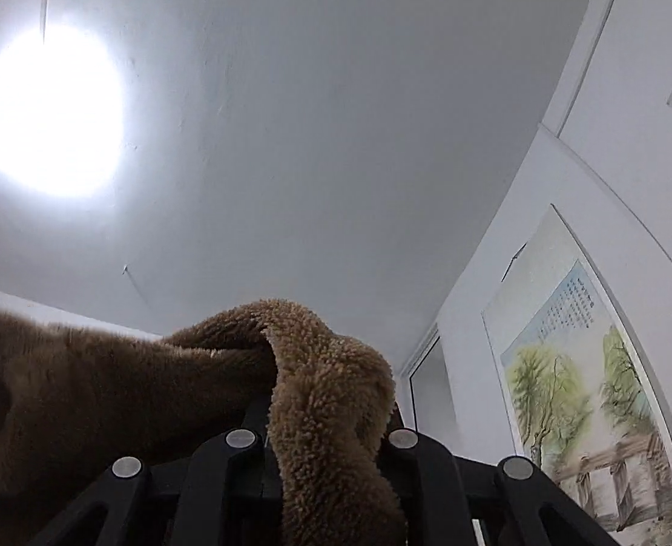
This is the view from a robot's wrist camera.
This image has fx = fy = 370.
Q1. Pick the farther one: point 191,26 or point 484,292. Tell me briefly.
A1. It would be point 484,292.

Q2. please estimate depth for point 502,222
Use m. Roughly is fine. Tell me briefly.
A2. Maybe 2.0 m.

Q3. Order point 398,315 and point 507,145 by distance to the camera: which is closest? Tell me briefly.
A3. Point 507,145, by the look of it.

